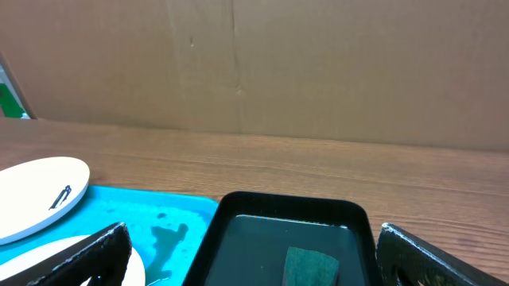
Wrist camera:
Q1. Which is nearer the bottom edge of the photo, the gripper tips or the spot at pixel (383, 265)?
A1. The spot at pixel (383, 265) is nearer the bottom of the photo than the gripper tips.

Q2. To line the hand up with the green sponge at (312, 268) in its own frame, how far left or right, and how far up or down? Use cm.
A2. The sideways and vertical offset from the gripper's axis to the green sponge at (312, 268) is 6.0 centimeters to the right and 15.6 centimeters down.

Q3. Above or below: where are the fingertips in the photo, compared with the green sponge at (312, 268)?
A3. In the photo, the fingertips are above the green sponge at (312, 268).

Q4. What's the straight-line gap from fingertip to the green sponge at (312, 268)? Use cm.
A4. The fingertips are 20.2 centimeters from the green sponge at (312, 268).

